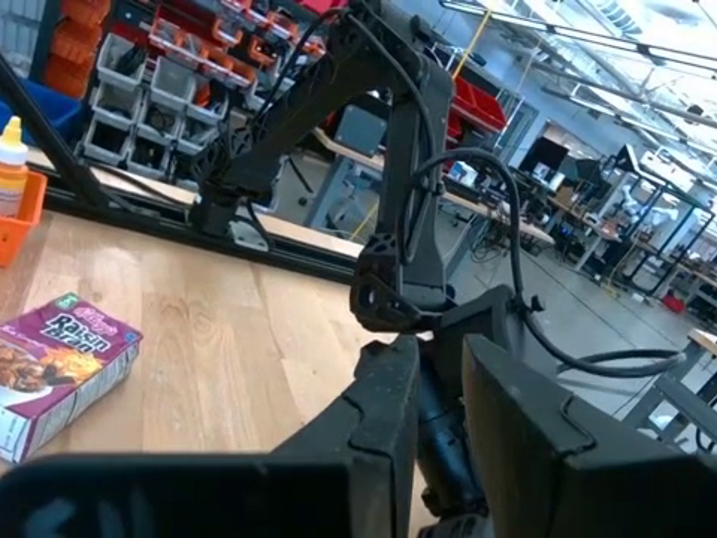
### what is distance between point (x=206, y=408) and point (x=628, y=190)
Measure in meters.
5.39 m

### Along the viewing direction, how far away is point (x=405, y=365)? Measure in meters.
0.09 m

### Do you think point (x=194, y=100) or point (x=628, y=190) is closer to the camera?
point (x=194, y=100)

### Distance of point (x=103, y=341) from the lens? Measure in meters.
0.38 m

